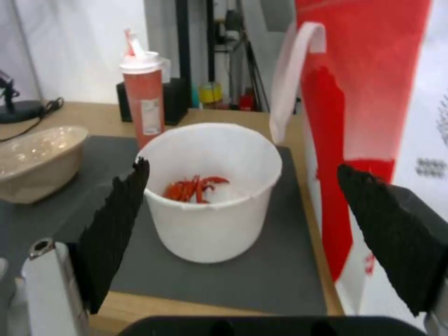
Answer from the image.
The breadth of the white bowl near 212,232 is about 177 mm.
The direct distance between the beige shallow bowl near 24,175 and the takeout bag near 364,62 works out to 515 mm.
